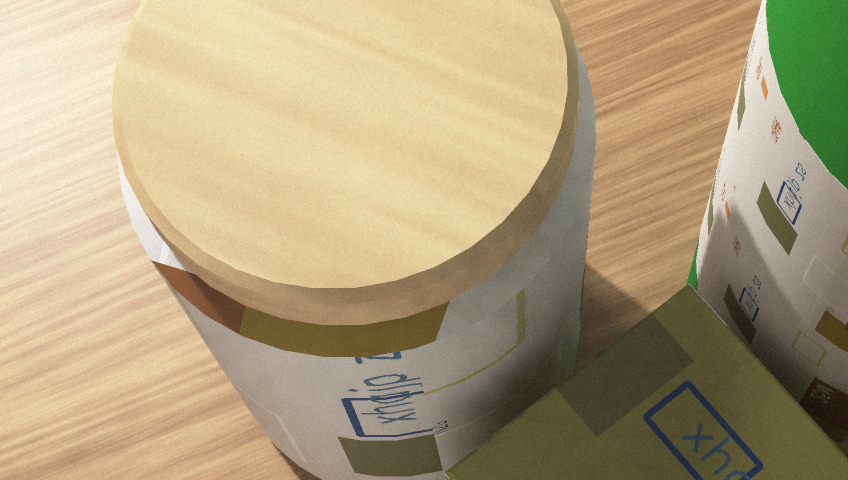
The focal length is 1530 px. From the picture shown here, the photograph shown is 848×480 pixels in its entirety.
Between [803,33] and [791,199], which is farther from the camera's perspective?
[791,199]

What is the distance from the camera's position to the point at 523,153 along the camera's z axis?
10.07 inches

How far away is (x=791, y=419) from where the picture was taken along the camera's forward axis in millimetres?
294

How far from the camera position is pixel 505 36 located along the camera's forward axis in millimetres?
264

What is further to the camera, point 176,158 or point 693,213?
point 693,213

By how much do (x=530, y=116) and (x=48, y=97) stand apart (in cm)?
21.0

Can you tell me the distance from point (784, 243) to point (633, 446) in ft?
0.170

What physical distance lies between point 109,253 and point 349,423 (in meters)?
0.126

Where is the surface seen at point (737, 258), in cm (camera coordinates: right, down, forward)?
(6.2, 0.4, 30.1)

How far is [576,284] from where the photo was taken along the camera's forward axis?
315 mm

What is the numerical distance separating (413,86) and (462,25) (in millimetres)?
14

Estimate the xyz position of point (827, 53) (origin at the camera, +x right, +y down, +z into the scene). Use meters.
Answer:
(0.057, -0.026, 0.216)

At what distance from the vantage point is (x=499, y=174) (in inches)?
10.03

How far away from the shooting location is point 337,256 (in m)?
0.251

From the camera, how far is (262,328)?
0.267 meters

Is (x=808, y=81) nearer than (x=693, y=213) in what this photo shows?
Yes

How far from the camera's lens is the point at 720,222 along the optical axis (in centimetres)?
31.0
